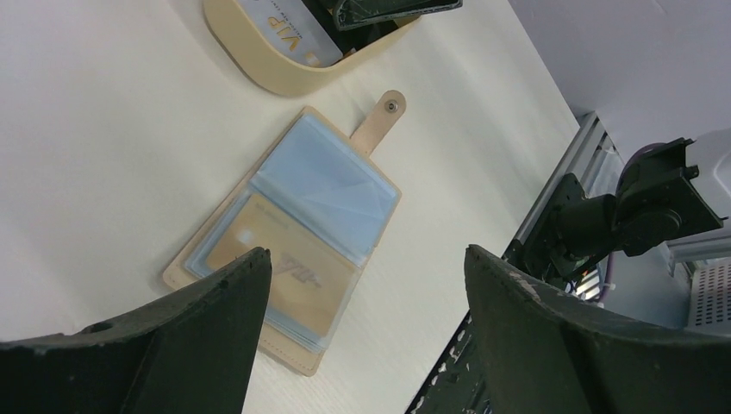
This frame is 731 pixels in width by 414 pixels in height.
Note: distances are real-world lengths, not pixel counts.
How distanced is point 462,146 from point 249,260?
301 millimetres

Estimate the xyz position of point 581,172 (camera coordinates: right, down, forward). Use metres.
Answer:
(0.302, -0.052, 0.533)

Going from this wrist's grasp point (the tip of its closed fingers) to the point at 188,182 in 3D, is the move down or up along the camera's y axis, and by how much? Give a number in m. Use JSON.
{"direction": "up", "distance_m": 0.034}

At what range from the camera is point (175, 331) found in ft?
0.24

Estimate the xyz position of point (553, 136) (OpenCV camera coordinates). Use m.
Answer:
(0.253, -0.099, 0.514)

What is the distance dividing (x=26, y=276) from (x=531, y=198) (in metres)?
0.44

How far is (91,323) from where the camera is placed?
173mm

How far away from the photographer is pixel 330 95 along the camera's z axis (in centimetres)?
29.5

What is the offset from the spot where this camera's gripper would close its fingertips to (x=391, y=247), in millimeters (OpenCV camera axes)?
(18, 12, 142)

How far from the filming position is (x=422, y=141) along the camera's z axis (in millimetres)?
346

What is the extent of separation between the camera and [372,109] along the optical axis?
12.53 inches

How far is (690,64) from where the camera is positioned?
0.53 m

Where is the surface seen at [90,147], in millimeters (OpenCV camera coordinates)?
(-146, -32, 192)

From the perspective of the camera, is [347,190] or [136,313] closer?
[136,313]

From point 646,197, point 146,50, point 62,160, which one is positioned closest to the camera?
point 62,160

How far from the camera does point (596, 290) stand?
452 mm

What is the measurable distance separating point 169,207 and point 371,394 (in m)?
0.17

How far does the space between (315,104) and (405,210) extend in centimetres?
11.0

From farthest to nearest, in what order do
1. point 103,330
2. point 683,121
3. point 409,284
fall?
point 683,121 → point 409,284 → point 103,330

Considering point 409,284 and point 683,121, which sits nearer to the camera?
point 409,284

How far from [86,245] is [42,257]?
1.7cm

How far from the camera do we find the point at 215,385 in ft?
0.30

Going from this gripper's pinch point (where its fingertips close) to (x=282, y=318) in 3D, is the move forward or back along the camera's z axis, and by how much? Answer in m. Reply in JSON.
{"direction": "forward", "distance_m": 0.068}

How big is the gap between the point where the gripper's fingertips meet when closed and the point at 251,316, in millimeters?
50

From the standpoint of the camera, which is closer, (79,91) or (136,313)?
(136,313)

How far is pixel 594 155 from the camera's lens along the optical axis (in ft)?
1.90

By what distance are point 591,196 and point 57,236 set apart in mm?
581
